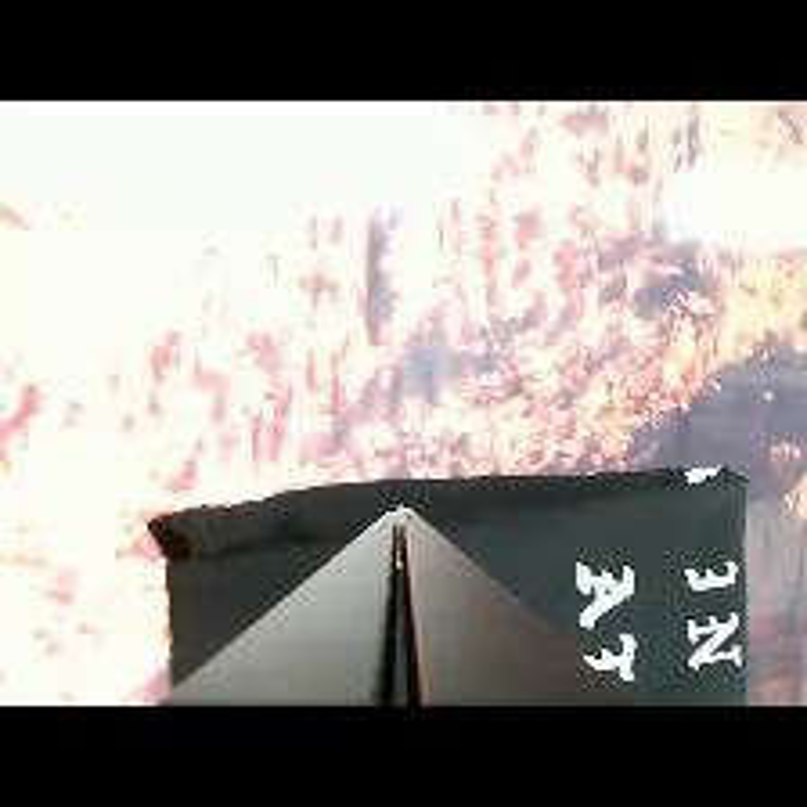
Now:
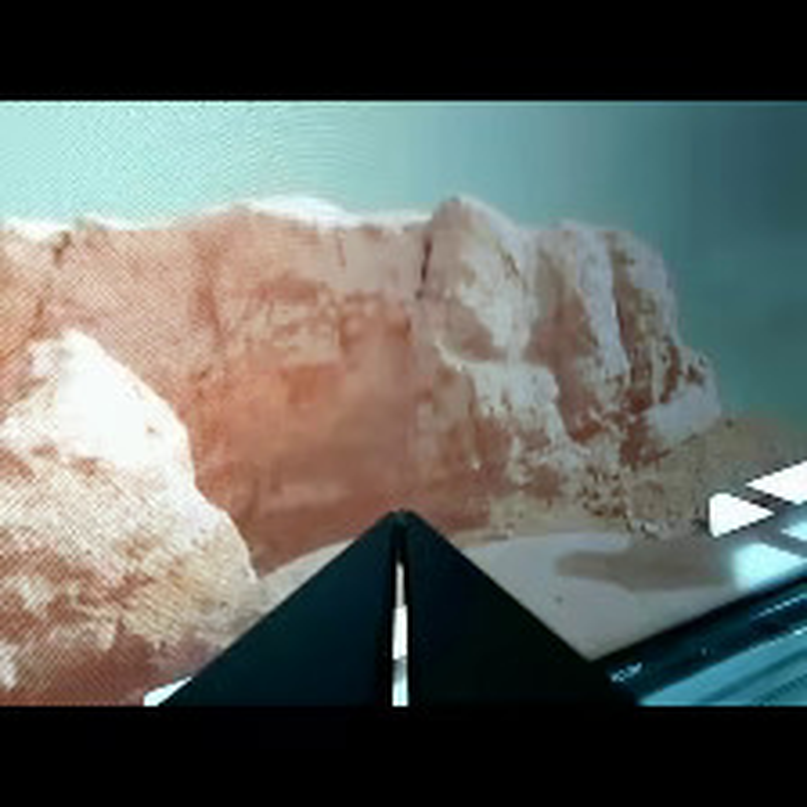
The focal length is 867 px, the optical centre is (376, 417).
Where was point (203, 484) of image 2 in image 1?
out of view
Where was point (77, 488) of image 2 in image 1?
out of view
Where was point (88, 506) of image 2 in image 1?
out of view
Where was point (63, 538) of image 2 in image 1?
out of view
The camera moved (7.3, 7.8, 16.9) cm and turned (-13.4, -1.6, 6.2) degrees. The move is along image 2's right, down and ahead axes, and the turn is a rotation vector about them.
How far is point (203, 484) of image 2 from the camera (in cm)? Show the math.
In image 1: out of view, so can't triangulate
Depth ≈ 26.1 cm
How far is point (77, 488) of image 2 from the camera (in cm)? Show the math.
In image 1: out of view, so can't triangulate
Depth ≈ 24.5 cm
